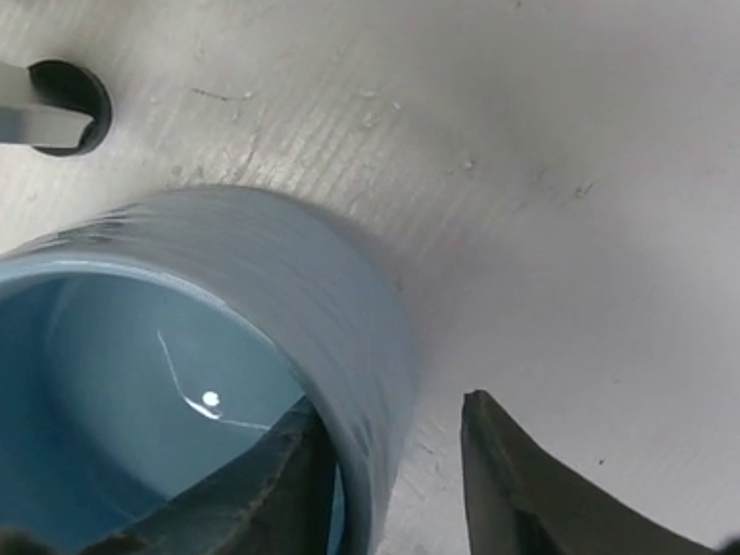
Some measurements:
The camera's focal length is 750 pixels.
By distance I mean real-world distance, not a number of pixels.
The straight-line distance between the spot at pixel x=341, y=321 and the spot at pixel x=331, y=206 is 6 centimeters.
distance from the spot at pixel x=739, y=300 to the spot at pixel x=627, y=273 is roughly 3 centimeters
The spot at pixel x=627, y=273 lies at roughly 19 centimeters from the camera.
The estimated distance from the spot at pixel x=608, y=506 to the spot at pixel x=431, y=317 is 11 centimeters.
